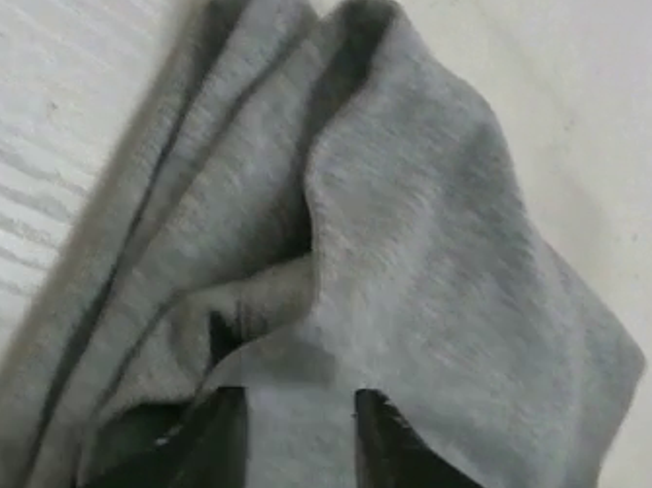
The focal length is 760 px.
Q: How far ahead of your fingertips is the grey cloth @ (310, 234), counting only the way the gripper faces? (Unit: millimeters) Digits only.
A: 34
